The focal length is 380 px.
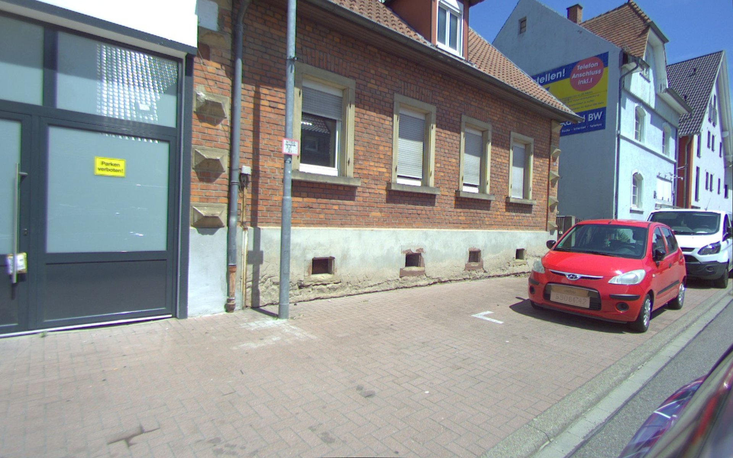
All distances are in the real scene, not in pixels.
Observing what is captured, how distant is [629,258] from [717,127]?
108ft

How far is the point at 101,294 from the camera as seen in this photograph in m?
4.49

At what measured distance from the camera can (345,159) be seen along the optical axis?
6.65 m

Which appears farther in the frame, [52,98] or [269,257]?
[269,257]

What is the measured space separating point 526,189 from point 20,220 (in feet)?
35.0

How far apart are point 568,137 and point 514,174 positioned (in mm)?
7948

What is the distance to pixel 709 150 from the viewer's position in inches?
1048

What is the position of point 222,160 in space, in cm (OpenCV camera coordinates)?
(-192, -85, 522)

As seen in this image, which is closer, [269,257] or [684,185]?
[269,257]

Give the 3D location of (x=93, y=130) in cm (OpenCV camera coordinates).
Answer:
(-310, -105, 438)

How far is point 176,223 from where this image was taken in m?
4.92

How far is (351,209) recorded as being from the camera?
6702 millimetres

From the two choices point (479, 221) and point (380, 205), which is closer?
point (380, 205)

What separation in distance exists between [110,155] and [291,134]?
244cm

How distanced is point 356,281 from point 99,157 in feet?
13.6

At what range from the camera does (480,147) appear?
9327 millimetres

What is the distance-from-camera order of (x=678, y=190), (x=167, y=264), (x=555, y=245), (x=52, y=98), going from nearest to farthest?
(x=52, y=98)
(x=167, y=264)
(x=555, y=245)
(x=678, y=190)

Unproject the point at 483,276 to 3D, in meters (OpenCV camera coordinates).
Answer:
(2.96, 1.21, 9.19)

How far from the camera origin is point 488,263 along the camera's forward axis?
9.31m

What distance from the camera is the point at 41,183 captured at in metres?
4.11

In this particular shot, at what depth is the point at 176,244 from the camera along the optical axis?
4920 mm

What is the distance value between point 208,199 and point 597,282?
5.48 m

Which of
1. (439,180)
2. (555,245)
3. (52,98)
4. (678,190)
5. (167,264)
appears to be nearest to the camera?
(52,98)
